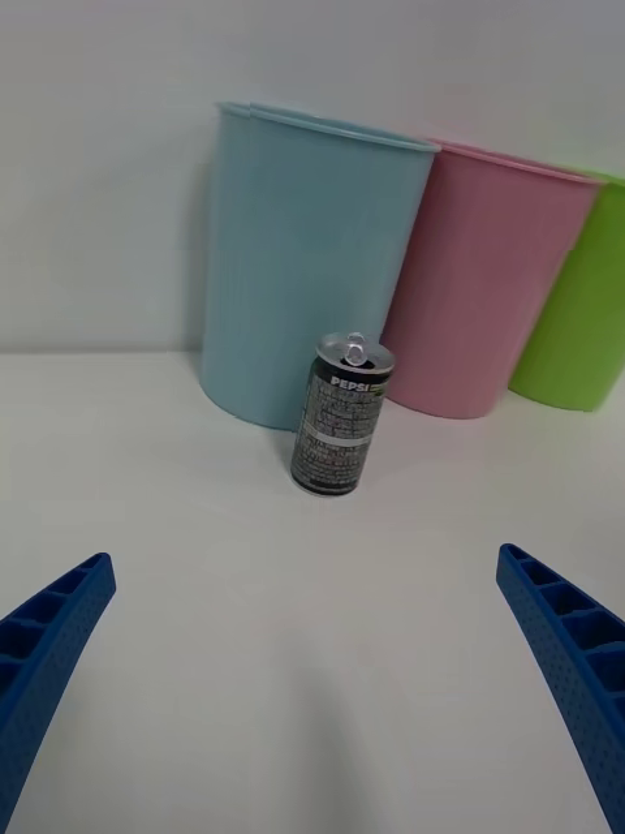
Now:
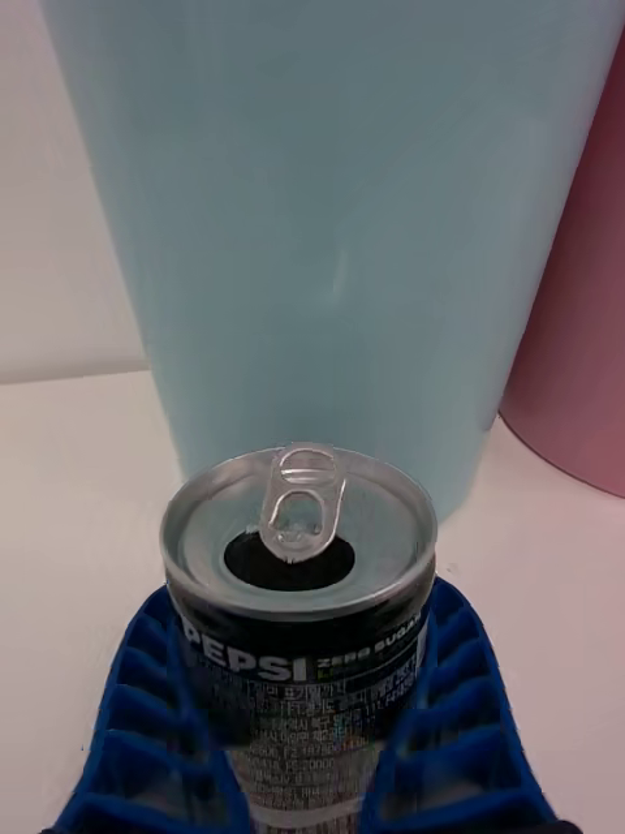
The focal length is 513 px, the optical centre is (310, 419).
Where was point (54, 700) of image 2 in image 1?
[188, 473]
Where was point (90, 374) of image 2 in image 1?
[127, 352]
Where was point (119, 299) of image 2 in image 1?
[160, 305]
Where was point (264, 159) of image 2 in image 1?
[318, 245]
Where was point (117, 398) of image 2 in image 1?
[153, 364]
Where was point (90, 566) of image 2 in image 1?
[178, 431]
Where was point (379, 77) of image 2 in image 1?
[356, 228]
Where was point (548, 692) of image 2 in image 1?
[402, 468]
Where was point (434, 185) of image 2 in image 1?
[366, 259]
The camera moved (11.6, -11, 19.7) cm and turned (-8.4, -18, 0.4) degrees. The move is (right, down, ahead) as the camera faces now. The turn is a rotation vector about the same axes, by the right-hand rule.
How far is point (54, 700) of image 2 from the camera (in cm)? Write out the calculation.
In image 1: (188, 473)
Lens distortion: small
Corrected for the turn = (188, 473) rotated by (8.4, 18, -0.4) degrees = (352, 397)
Disparity in y = 397 - 700 = -303 px
Pixels from centre = 397 - 419 = -22 px
Depth = (focal length * move down - pixels from centre * move ahead) / disparity = (513 * (-11) - (-22) * 19.7) / (-303) = (-5643 - (-433.4)) / (-303) = -5209.6 / (-303) = 17.2 cm
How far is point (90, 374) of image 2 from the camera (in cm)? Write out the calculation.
In image 1: (127, 352)
Lens distortion: small
Corrected for the turn = (127, 352) rotated by (8.4, 18, -0.4) degrees = (292, 280)
Disparity in x = 292 - 90 = 202 px
Pixels from centre = 292 - 310 = -18 px
Depth = (focal length * move right - pixels from centre * move ahead) / disparity = (513 * 11.6 - (-18) * 19.7) / 202 = (5950.8 - (-354.6)) / 202 = 6305.4 / 202 = 31.2 cm
